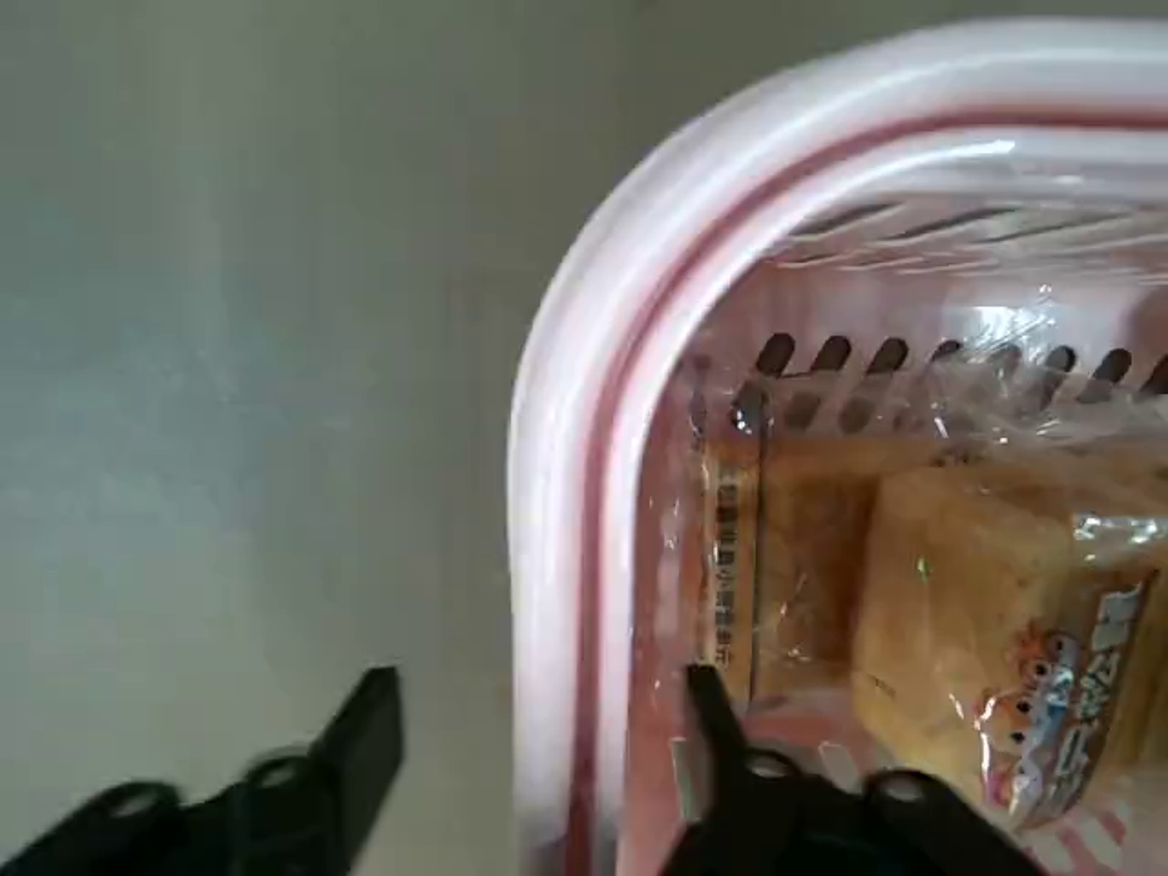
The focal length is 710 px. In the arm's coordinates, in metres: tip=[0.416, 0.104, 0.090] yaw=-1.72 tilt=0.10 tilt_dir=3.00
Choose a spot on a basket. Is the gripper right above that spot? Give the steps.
Basket: at (878, 192)
Where the gripper would land: (561, 548)
Gap right in the picture ~ 0.042 m
Gap up in the picture ~ 0.097 m
Picture right, in the arm's axes = (cos(yaw), sin(yaw)) = (cos(-1.72), sin(-1.72)) = (-0.149, -0.989)
Picture up, in the arm's axes = (-sin(yaw), cos(yaw)) = (0.989, -0.149)
Move = gap right * picture right + gap up * picture up = 0.042 * (-0.149, -0.989) + 0.097 * (0.989, -0.149) = (0.090, -0.056) m
New position = tip + move = (0.416, 0.104) + (0.090, -0.056) = (0.506, 0.048) m
Length of the move = sqrt(0.090**2 + (-0.056)**2) = 0.106 m
Lined up (within 0.02 m)? 0.106 >= 0.02, so no
